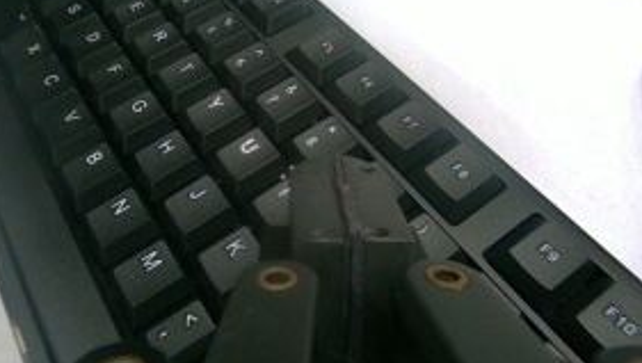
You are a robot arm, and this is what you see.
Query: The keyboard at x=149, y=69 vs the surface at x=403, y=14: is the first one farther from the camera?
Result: No.
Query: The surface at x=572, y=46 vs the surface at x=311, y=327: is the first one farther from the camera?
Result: Yes.
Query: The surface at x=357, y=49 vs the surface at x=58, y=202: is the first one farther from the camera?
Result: Yes.
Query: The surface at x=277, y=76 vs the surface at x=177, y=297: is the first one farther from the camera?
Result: Yes.
